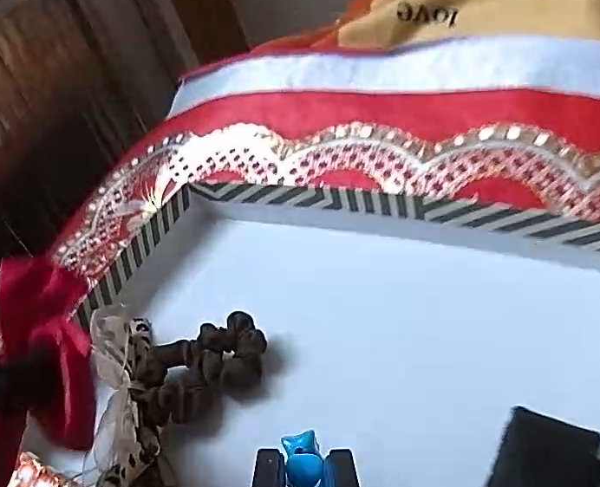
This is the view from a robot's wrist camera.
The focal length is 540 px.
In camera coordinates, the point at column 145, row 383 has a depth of twenty-eight centimetres.
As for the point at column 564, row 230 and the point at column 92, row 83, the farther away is the point at column 92, row 83.
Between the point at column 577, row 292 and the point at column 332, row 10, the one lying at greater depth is the point at column 332, row 10.
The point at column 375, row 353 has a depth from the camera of twenty-eight centimetres.
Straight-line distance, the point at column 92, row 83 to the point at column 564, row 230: fifty-eight centimetres.
